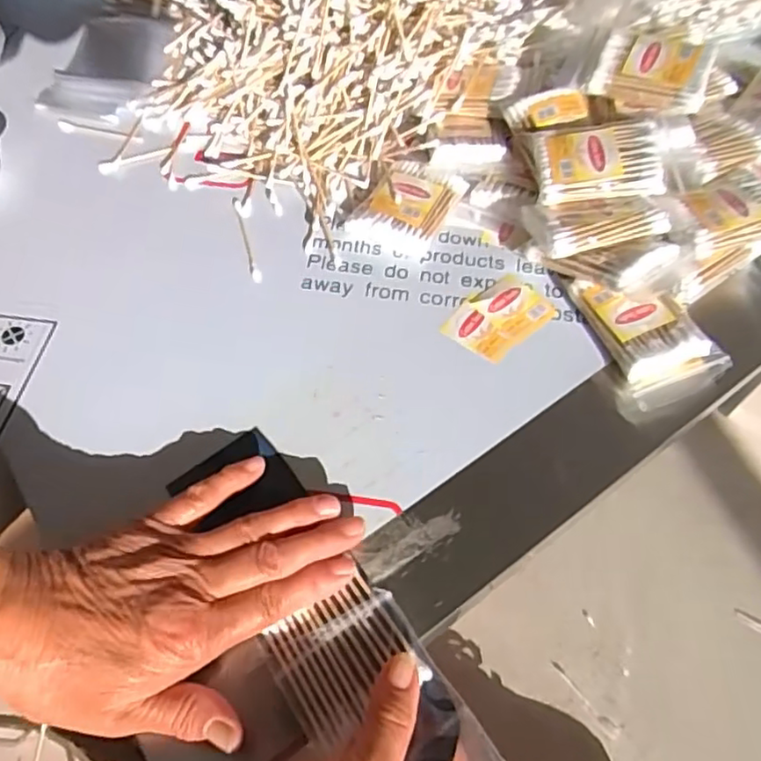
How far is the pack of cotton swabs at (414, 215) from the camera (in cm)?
44.6
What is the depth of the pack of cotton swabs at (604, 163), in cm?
41.3
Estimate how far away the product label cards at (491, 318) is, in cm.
40.7
